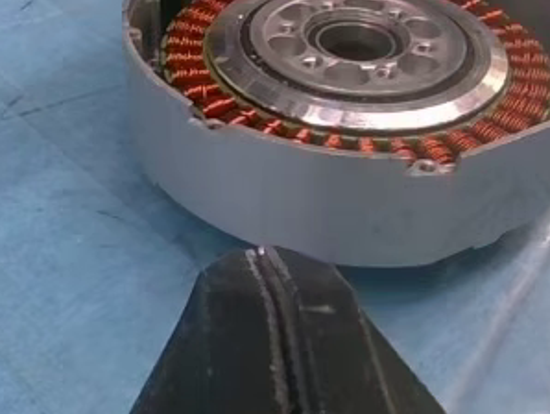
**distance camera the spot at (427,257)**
13.1 centimetres.

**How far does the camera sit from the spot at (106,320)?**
12.8 centimetres.

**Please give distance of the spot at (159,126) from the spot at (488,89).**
6.3 centimetres.

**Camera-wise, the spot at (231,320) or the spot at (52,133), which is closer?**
The spot at (231,320).

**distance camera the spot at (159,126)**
13.1 centimetres.

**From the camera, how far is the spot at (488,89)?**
14.4 centimetres.

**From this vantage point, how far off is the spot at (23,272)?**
13.4 centimetres.

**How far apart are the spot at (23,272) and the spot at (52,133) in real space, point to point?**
4.4 centimetres.

